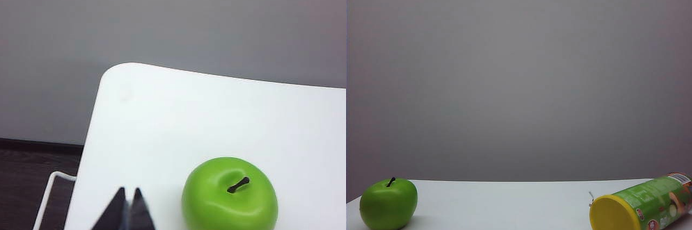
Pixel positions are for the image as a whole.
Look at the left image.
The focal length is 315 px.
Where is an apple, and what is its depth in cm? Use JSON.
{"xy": [229, 198], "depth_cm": 25.1}
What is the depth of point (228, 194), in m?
0.256
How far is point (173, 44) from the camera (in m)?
0.841
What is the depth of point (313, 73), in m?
0.887
